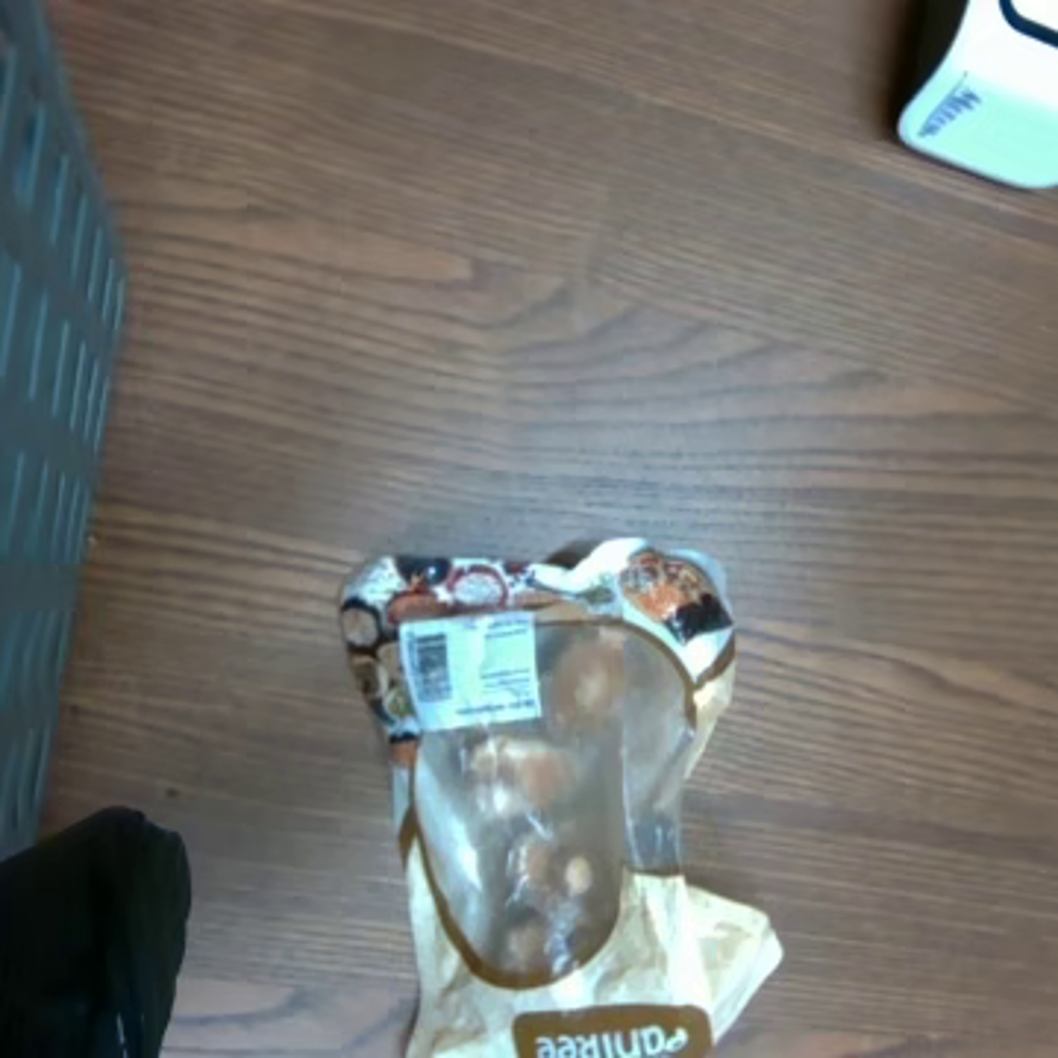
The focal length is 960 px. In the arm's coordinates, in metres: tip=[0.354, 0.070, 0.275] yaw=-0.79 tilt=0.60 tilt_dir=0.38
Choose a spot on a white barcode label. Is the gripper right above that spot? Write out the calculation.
White barcode label: pixel (468, 656)
Spot straight below the gripper: (438, 689)
Offset right in the image ≈ 0.009 m
Offset up in the image ≈ 0.012 m
Image right, in the arm's axes = (cos(yaw), sin(yaw)) = (cos(-0.79), sin(-0.79)) = (0.704, -0.710)
Image up, in the arm's axes = (-sin(yaw), cos(yaw)) = (0.710, 0.704)
Move = offset right * image right + offset up * image up = 0.009 * (0.704, -0.710) + 0.012 * (0.710, 0.704) = (0.015, 0.002) m
New position = tip + move = (0.354, 0.070) + (0.015, 0.002) = (0.369, 0.072) m
Distance to move = sqrt(0.015^2 + 0.002^2) = 0.015 m
Lined up (within 0.02 m)? 0.015 < 0.02, so yes
